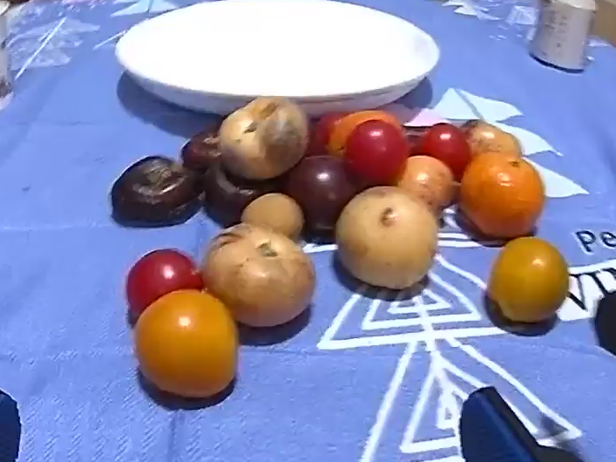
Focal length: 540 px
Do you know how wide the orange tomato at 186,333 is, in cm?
3.6 centimetres.
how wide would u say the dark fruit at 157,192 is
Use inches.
1.9 inches.
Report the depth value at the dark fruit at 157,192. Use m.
0.280 metres.
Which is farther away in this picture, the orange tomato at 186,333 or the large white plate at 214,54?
The large white plate.
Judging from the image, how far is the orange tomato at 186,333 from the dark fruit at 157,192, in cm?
11.6 centimetres.
